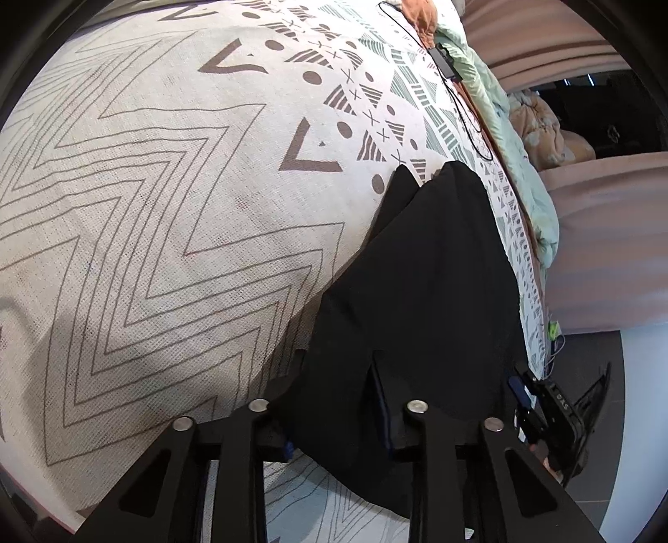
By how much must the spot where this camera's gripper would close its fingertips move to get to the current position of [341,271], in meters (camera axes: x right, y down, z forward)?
(0.003, -0.045, 0.005)

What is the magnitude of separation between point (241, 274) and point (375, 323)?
72 millimetres

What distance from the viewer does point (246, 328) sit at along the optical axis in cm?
9.8

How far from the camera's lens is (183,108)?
3.16 inches

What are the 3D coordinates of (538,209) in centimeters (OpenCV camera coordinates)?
(89.7, -35.6, 83.4)

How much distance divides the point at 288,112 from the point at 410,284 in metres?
0.127

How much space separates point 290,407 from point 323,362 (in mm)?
26

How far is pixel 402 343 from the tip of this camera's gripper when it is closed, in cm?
4.2

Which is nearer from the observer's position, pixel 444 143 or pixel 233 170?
pixel 233 170

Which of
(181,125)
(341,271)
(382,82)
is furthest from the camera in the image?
(382,82)

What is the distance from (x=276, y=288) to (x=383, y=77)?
0.927 feet

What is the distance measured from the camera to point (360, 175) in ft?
0.508

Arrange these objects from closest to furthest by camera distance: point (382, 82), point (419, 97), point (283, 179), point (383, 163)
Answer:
point (283, 179)
point (383, 163)
point (382, 82)
point (419, 97)

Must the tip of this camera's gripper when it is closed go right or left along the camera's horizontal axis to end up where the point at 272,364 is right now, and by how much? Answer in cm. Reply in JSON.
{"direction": "left", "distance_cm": 2.7}

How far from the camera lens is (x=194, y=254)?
0.282ft

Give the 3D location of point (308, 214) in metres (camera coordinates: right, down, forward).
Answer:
(-0.013, -0.038, 0.124)

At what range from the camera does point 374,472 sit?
11.3cm

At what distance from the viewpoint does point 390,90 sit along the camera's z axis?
22.4 cm

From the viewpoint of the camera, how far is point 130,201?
68 mm

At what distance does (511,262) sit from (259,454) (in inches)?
23.83

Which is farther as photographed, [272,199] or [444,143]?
[444,143]

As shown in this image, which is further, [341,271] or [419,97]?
[419,97]

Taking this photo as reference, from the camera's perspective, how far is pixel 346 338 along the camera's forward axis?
0.115 meters

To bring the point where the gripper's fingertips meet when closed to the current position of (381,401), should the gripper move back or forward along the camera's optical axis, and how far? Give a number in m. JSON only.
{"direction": "back", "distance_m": 0.050}

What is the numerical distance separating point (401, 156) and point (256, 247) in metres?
0.169

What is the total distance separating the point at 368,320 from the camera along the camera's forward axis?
12.9 centimetres

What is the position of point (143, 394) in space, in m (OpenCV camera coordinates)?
(-0.069, 0.037, 0.067)
